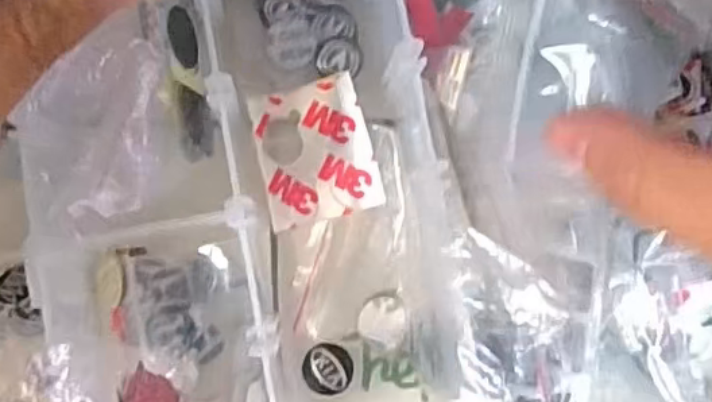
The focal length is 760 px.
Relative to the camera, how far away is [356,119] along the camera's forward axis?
0.640ft

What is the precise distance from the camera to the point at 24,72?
11.3 cm

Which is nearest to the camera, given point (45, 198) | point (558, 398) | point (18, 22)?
point (18, 22)

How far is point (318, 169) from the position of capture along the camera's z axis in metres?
0.20

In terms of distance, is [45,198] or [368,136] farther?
[368,136]

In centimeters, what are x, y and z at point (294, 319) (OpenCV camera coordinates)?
(-1.7, 3.1, 20.2)

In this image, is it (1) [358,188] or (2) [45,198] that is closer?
(2) [45,198]

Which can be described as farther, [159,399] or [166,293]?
[166,293]

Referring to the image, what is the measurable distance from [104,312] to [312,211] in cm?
5.9

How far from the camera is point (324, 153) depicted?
0.20 meters

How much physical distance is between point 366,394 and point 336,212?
0.163ft

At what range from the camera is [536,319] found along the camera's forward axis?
159mm

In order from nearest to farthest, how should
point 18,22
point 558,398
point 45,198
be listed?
1. point 18,22
2. point 45,198
3. point 558,398

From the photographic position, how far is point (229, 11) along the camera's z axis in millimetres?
200

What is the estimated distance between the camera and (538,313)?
159 mm

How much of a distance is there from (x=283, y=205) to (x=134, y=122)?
0.140 feet

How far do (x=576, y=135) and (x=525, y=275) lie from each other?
3.3cm

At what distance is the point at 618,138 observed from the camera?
0.529ft

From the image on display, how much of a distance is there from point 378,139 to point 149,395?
0.08m

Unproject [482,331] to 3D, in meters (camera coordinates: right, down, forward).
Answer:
(0.026, 0.027, 0.162)

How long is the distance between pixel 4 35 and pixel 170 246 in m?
0.10

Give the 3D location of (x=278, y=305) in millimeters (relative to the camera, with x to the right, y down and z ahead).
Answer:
(-21, 28, 203)

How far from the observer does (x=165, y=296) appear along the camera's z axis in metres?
0.20
